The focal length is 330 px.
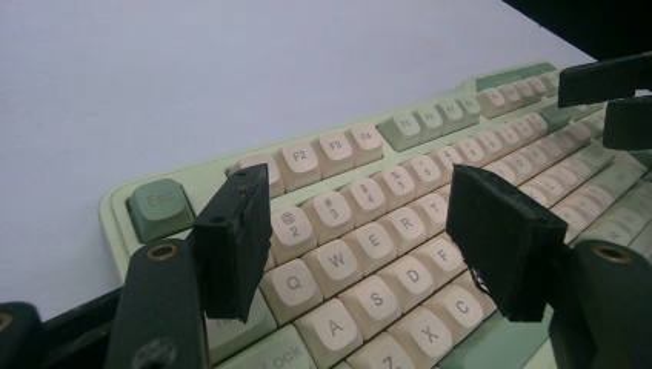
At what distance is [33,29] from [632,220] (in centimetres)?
36.6

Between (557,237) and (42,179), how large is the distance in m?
0.187

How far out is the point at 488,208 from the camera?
0.080m

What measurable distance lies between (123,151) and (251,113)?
0.073 m

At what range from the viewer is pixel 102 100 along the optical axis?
7.17 inches

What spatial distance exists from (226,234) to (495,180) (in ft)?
0.221

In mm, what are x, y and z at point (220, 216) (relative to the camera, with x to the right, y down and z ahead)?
(-22, 7, 71)

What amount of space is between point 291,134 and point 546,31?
0.448 meters

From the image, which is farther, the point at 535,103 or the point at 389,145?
the point at 535,103

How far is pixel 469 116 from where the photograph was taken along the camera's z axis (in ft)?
0.630

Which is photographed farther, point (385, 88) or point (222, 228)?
point (385, 88)

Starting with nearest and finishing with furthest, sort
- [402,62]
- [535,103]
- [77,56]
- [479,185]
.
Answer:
[479,185] < [77,56] < [535,103] < [402,62]

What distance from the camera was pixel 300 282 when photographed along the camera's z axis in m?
0.109

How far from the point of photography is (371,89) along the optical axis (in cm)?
25.3

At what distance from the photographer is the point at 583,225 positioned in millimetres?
164

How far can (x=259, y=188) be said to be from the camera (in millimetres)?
88

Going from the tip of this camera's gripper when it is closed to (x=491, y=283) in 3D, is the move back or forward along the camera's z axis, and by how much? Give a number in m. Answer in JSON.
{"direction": "back", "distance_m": 0.035}

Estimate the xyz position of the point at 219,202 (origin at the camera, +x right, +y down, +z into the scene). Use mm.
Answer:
(-24, 4, 77)

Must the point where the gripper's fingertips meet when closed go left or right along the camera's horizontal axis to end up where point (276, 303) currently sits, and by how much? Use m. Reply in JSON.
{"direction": "left", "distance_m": 0.026}

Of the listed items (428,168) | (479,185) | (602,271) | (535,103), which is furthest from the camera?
(535,103)

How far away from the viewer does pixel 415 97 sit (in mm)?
261

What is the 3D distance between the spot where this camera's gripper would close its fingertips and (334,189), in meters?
0.030

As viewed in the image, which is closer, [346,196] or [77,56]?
[346,196]

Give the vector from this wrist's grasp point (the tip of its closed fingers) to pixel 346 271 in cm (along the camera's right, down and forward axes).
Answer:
(-0.3, 2.4, 0.4)

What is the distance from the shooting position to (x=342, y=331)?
0.339 ft

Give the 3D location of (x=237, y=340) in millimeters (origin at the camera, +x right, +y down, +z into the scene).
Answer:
(-25, 45, 95)

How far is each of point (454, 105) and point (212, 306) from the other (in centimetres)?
16.9
